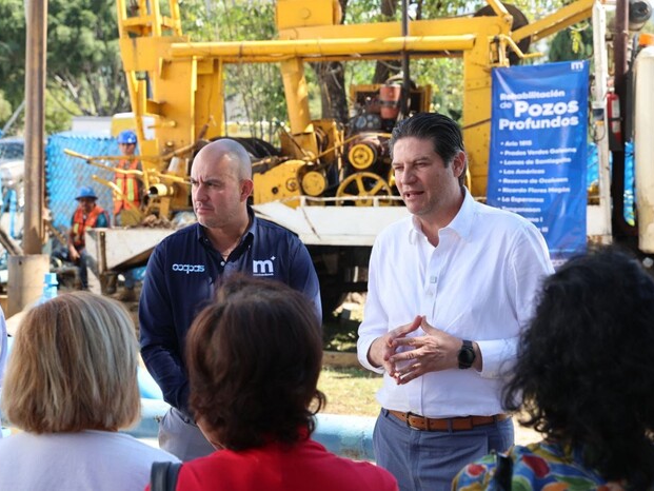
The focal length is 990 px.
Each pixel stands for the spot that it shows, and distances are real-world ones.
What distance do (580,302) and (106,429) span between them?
46.1 inches

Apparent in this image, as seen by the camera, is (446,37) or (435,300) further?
(446,37)

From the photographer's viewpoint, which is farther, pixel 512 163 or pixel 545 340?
pixel 512 163

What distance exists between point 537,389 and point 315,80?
15330 mm

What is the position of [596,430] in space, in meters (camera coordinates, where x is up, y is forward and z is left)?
(-0.34, 1.83, -0.50)

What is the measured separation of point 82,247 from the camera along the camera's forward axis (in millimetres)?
13123

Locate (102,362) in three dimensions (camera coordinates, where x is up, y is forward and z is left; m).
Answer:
(-0.28, 2.33, 0.53)

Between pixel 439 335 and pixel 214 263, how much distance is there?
1.04m

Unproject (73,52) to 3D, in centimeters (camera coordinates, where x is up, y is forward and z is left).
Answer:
(777, 3989, 1020)

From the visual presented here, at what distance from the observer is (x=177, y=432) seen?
3.73 meters

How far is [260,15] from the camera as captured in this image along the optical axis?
15.3 m

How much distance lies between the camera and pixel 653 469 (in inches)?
73.0

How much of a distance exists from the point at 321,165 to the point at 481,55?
1.94 m

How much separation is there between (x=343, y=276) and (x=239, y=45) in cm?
267

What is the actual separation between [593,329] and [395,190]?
25.5 ft

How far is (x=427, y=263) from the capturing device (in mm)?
3372

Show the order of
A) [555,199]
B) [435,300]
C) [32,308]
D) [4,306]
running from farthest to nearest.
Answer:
[4,306] > [555,199] > [435,300] > [32,308]

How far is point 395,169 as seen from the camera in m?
3.42

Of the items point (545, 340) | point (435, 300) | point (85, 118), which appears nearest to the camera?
point (545, 340)

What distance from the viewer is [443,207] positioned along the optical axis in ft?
11.0

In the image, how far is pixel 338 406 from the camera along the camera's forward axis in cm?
797

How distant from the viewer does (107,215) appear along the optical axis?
1348cm

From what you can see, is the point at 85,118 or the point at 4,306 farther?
the point at 85,118
